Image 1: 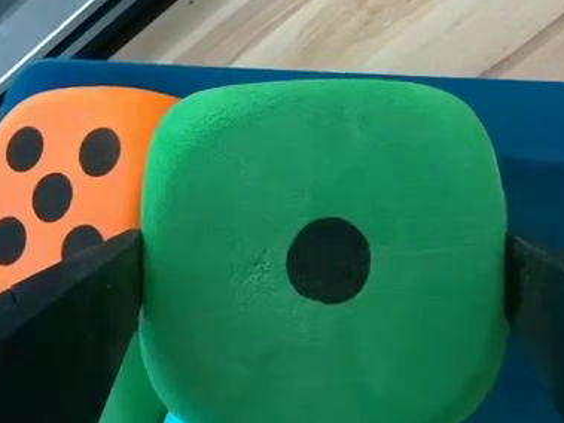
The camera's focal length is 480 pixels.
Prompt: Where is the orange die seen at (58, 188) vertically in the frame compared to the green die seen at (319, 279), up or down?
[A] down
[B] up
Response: [B] up

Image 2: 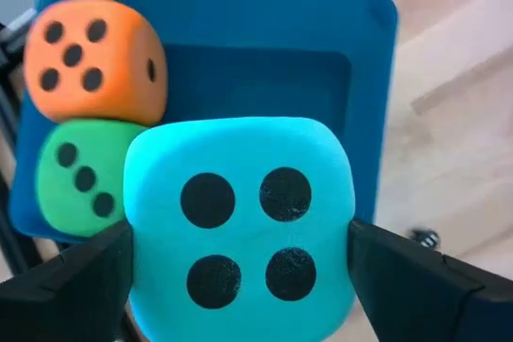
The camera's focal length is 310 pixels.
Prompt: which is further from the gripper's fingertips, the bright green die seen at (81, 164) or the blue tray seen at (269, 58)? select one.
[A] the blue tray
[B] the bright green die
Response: [A] the blue tray

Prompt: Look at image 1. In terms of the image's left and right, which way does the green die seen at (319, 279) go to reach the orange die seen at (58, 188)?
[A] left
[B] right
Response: [A] left

